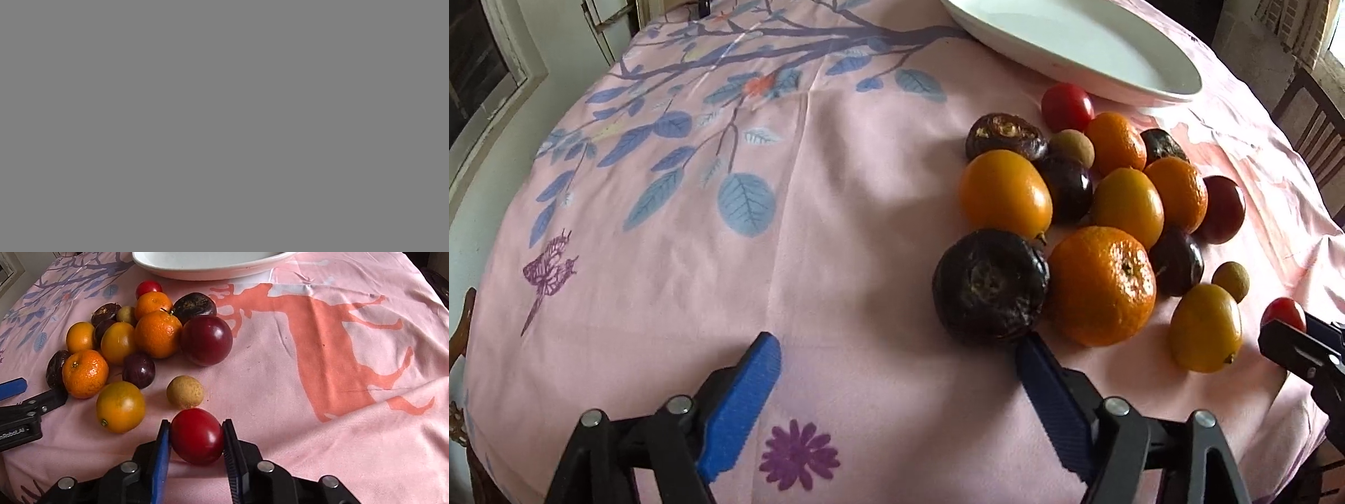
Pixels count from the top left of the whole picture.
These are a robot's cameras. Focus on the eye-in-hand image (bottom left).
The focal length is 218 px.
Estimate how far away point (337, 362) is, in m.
0.15
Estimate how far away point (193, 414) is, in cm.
11.2
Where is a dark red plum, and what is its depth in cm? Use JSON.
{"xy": [207, 341], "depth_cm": 15.2}
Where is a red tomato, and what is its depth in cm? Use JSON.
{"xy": [197, 435], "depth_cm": 10.5}
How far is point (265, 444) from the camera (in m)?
0.13
